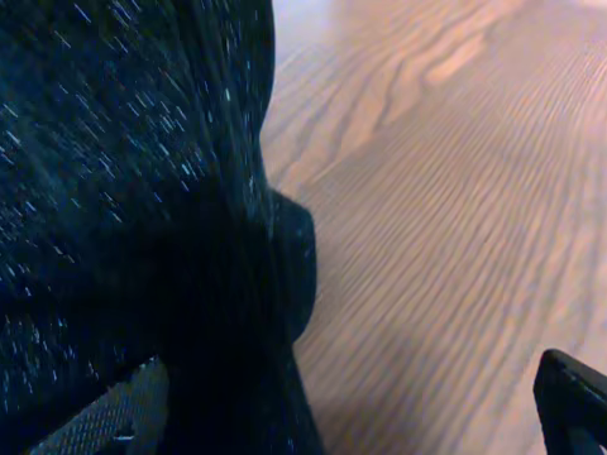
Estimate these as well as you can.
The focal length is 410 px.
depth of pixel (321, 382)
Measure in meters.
0.176 meters.
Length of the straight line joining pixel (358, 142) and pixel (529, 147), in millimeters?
121 millimeters.
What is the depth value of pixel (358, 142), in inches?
11.0 inches.
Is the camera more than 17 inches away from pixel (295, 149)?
No.
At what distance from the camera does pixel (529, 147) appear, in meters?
0.274 meters.
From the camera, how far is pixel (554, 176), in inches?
10.0 inches.
